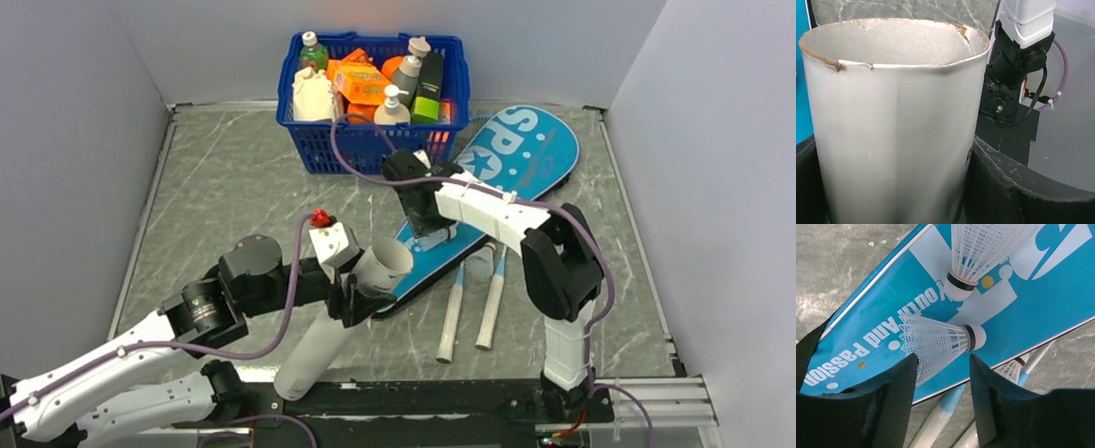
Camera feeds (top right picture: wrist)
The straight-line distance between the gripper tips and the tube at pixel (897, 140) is 6.7 cm.
